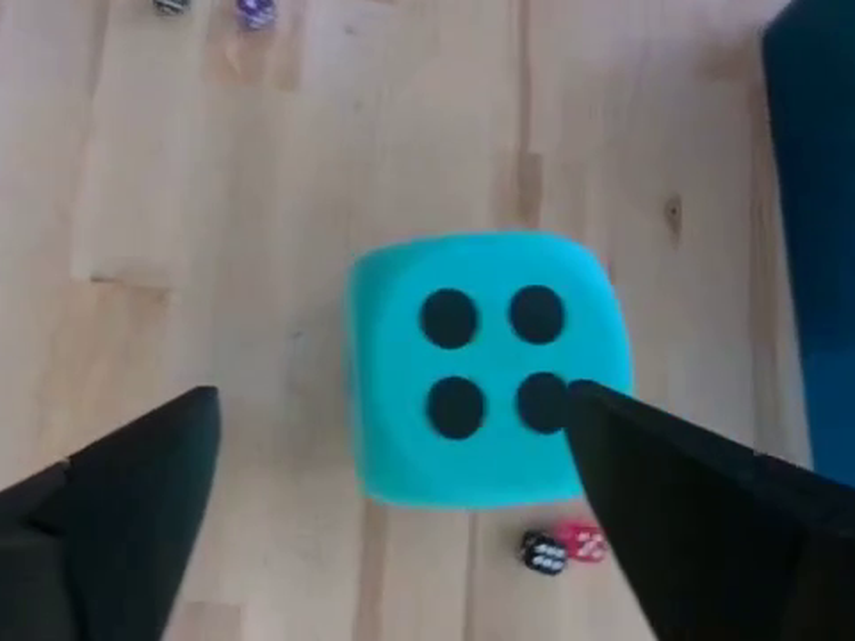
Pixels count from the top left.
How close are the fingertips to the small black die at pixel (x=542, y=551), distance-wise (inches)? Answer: Looks like 5.9 in.
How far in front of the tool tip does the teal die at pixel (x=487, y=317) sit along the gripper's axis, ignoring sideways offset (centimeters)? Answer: Approx. 5.9 cm.
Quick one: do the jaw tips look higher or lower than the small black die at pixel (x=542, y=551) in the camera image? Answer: The jaw tips are higher in the camera image.
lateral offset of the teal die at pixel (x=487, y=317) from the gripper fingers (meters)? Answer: Just about 0.028 m right.
